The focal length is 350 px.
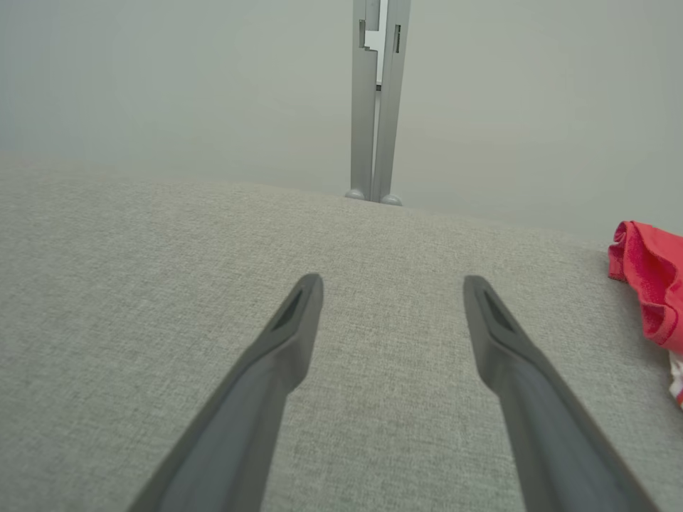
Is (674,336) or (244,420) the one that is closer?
(244,420)

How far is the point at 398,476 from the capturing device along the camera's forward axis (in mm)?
131

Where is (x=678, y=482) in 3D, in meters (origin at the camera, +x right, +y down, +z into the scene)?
(0.139, 0.094, 0.126)

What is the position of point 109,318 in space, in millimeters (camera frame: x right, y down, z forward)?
(-121, 33, 195)

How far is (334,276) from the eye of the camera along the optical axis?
229 mm

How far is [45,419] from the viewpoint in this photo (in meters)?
0.151

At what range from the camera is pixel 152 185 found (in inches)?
13.70

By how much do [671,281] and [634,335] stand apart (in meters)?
0.040

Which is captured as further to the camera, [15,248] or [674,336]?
[15,248]

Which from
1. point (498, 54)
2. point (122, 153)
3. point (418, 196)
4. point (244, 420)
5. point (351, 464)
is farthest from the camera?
point (122, 153)

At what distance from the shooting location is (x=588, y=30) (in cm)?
42.0

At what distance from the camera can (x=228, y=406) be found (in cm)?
6.8

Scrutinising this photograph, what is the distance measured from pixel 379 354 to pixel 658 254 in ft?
0.649

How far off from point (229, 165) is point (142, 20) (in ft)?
0.856

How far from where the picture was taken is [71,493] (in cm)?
12.9

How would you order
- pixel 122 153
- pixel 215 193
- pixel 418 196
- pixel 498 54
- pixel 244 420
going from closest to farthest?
1. pixel 244 420
2. pixel 215 193
3. pixel 498 54
4. pixel 418 196
5. pixel 122 153

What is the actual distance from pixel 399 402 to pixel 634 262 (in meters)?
0.202

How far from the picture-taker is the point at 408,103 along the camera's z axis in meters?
0.542

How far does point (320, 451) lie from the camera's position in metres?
0.140

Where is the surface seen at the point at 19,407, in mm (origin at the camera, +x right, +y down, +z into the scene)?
(-134, 64, 155)

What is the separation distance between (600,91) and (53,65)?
3.097 ft

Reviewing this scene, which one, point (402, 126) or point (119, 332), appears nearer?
point (119, 332)

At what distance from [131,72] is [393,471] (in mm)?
768
